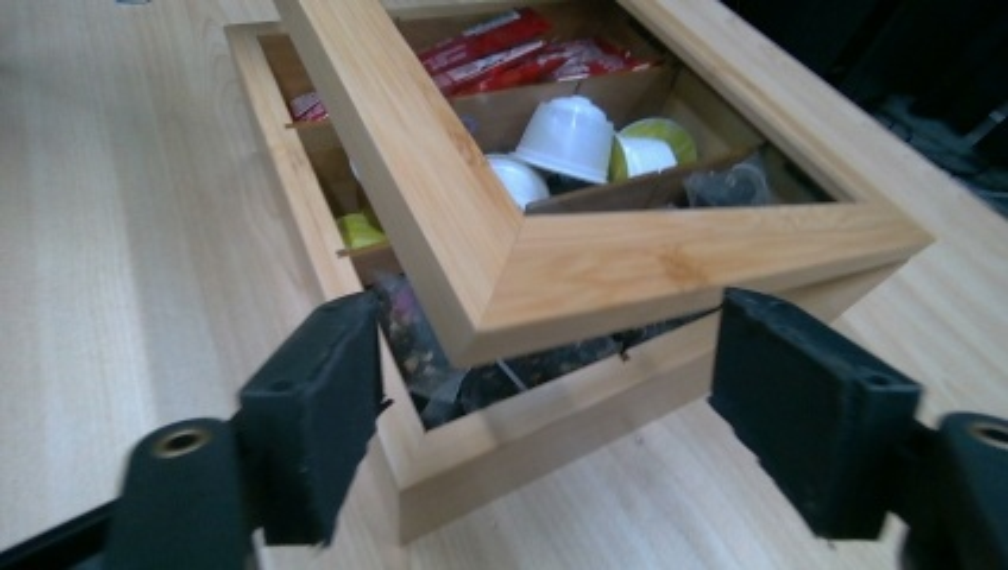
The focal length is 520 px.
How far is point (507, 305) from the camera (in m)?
0.109
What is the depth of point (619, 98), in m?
0.276
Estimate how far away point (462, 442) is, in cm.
14.0
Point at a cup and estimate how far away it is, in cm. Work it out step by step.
Location: (564, 146)
Edge pixels: (530, 123), (610, 146)
Span in pixels = sqrt((610 - 530)**2 + (146 - 123)**2) = 83 px
Physical span ~ 3.9 cm
Distance from the camera = focal length * physical span / span in pixels = 520 * 3.9 / 83 = 24.4 cm
